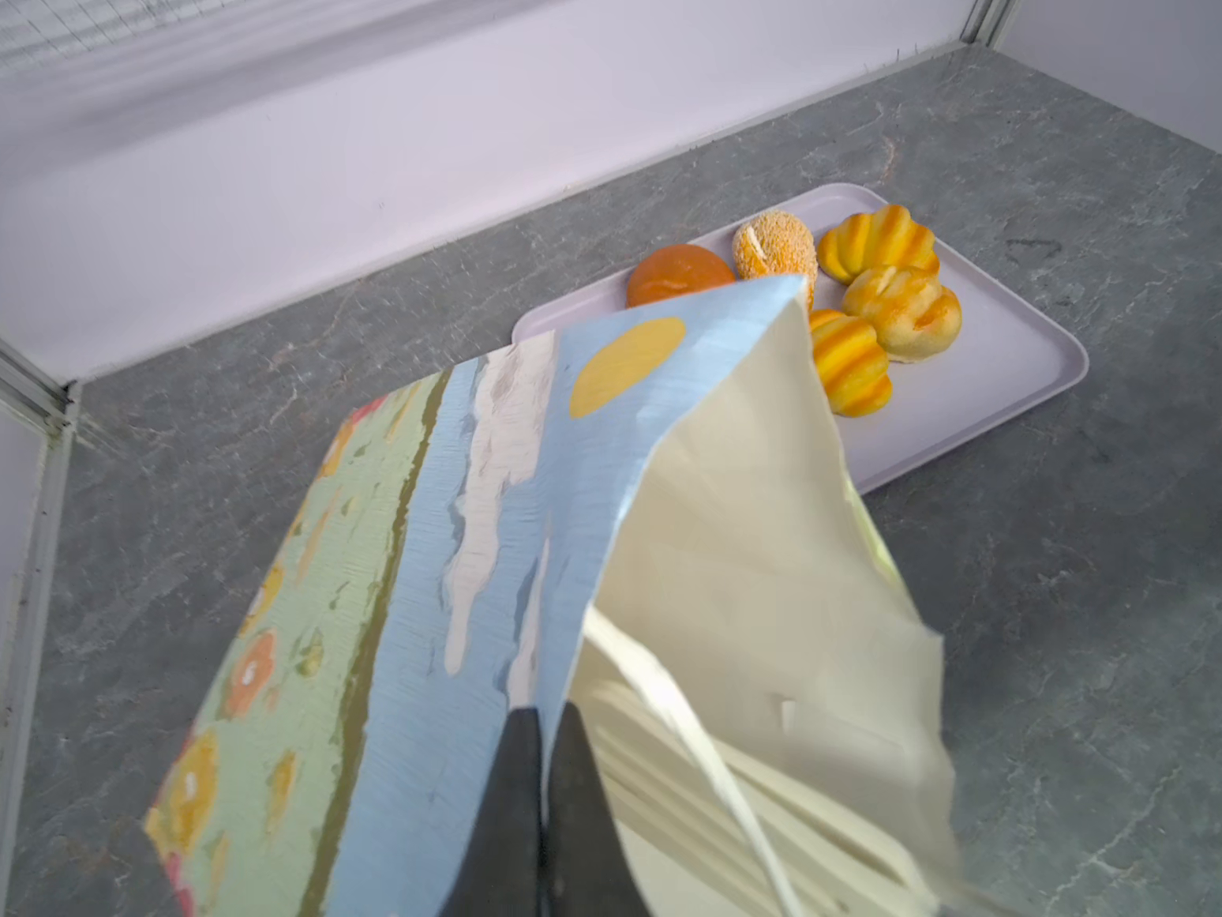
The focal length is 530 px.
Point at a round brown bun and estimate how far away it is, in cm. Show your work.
Pixel: (678, 270)
Edge pixels: (628, 281), (721, 259)
Span in the image = √((721 - 628)² + (281 - 259)²) = 96 px
True span ≈ 7.8 cm
Distance from the camera = focal length × true span / span in the image = 530 × 7.8 / 96 = 43.1 cm
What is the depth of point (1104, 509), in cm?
34.8
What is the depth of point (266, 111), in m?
0.473
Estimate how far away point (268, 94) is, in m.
0.465
